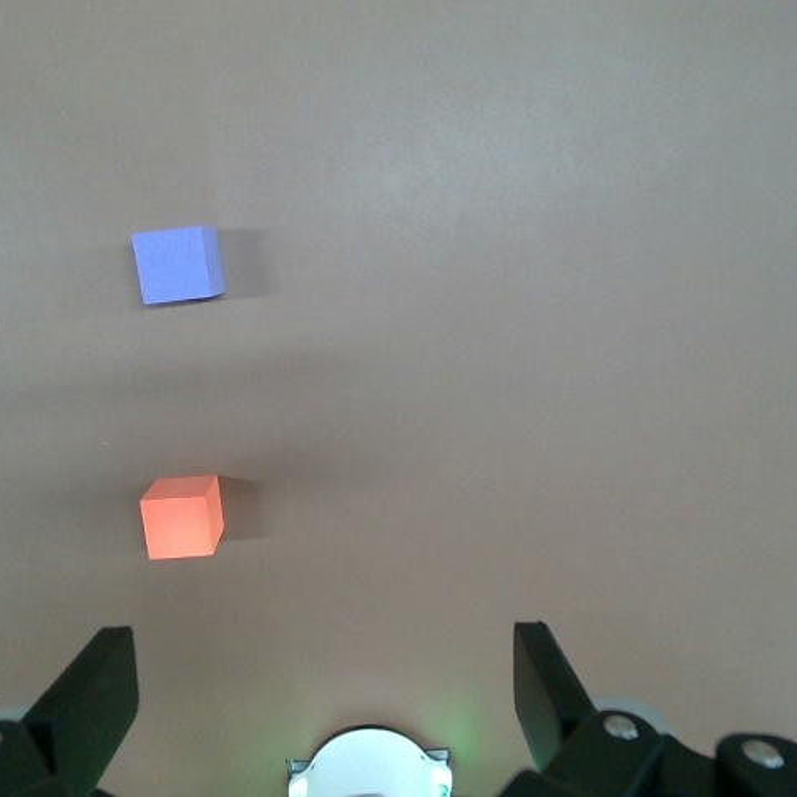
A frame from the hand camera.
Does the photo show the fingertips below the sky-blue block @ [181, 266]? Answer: Yes.
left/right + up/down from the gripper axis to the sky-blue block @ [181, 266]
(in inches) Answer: Left: 5.6 inches, up: 5.1 inches.
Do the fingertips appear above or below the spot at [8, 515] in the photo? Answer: Below.
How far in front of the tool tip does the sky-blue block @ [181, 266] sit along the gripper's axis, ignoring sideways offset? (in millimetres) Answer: 400 millimetres.
